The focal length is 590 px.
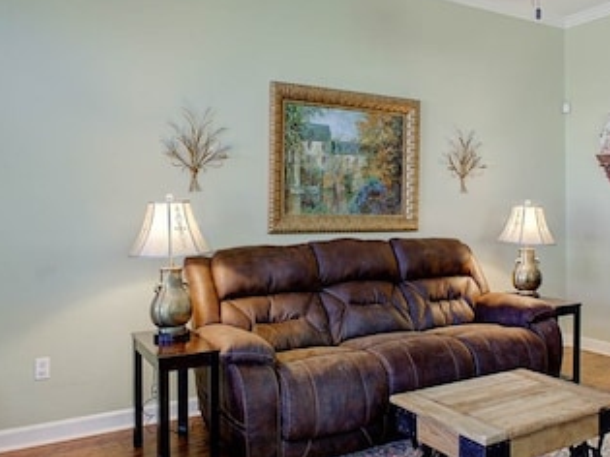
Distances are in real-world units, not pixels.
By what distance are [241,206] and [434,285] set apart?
4.76ft

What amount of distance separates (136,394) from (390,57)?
9.42ft

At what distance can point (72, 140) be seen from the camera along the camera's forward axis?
331 centimetres

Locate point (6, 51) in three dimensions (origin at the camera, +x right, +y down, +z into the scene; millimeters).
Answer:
(-1565, -937, 3149)

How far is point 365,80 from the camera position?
13.9 feet

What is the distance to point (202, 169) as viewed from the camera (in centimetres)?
366

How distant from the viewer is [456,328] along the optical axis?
3677mm

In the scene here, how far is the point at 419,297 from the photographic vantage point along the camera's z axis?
3.98m

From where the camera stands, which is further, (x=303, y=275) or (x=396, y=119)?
(x=396, y=119)

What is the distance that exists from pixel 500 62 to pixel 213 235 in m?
2.91

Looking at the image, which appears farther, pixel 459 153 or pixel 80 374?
pixel 459 153

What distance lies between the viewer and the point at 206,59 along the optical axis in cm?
365

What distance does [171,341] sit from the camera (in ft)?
9.70

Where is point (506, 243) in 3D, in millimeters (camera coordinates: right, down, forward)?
(1655, 115, 4772)

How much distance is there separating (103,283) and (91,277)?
0.07 m

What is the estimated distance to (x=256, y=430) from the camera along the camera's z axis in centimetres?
277

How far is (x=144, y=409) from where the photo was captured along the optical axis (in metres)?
3.46

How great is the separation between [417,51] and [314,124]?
1.12 m

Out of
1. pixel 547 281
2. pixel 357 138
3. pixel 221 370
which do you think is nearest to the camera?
pixel 221 370

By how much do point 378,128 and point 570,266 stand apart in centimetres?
236

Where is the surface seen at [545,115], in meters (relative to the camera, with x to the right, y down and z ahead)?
(2.16, -1.02, 5.17)

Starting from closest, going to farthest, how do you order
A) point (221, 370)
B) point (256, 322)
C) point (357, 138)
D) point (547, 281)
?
point (221, 370) → point (256, 322) → point (357, 138) → point (547, 281)

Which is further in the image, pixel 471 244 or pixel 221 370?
pixel 471 244
